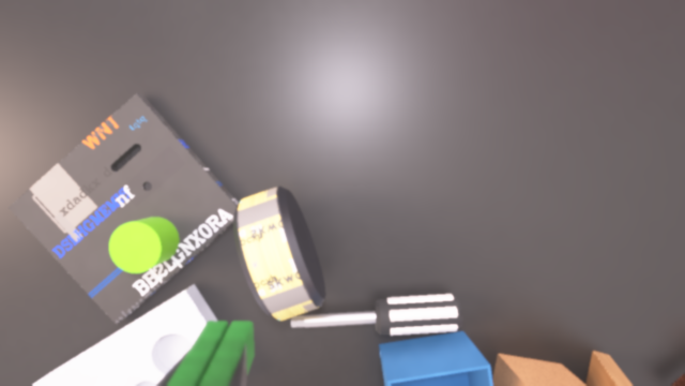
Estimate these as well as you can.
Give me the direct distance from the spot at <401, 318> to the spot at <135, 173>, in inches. 8.9 inches
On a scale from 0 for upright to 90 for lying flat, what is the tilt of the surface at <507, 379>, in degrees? 0°
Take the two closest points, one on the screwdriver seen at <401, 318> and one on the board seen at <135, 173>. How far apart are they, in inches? 3.3 inches
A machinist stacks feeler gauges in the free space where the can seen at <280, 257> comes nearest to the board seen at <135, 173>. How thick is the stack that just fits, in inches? 0.4 inches
